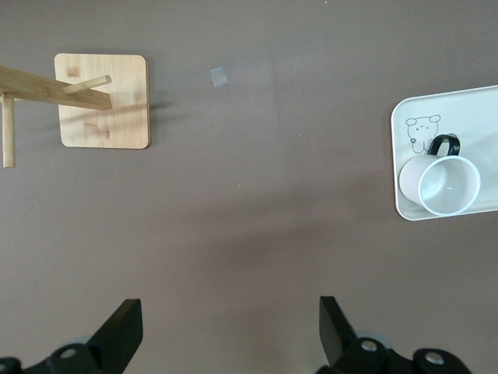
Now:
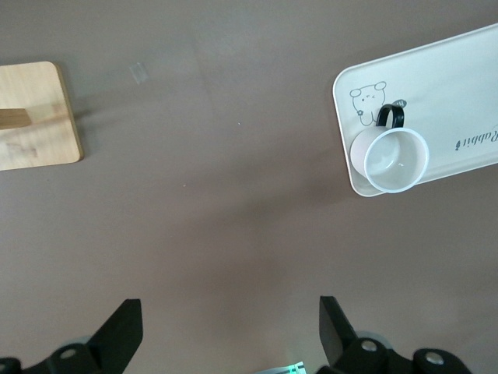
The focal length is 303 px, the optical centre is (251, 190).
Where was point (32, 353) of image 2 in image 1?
[57, 331]
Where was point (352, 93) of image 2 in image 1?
[408, 122]
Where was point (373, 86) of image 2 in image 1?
[429, 117]
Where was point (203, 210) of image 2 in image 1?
[252, 212]
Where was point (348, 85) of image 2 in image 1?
[405, 114]
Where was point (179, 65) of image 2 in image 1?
[255, 74]
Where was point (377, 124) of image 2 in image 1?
[429, 152]
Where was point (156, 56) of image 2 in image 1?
[235, 64]
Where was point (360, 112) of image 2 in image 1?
[413, 140]
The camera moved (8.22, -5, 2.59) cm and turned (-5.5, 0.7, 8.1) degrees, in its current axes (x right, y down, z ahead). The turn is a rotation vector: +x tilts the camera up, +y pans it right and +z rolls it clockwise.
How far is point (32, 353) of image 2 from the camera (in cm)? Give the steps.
Same point in image 1: (57, 331)
Lens distortion: small
Without the rotation = (57, 331) rotated by (5.5, -0.7, -8.1) degrees = (79, 323)
Shift in x = 79 - 32 = 47 px
Pixels from centre = 79 - 251 = -172 px
Depth = (focal length * move right - pixels from centre * move ahead) / shift = (303 * 8.22 - (-172) * 2.59) / 47 = (2490.66 - (-445.48)) / 47 = 2936.14 / 47 = 62.5 cm
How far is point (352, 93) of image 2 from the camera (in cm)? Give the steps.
Same point in image 1: (408, 122)
Lens distortion: small
Without the rotation = (408, 122) rotated by (5.5, -0.7, -8.1) degrees = (395, 69)
Shift in x = 395 - 352 = 43 px
Pixels from centre = 395 - 251 = 144 px
Depth = (focal length * move right - pixels from centre * move ahead) / shift = (303 * 8.22 - 144 * 2.59) / 43 = (2490.66 - 372.96) / 43 = 2117.7 / 43 = 49.2 cm
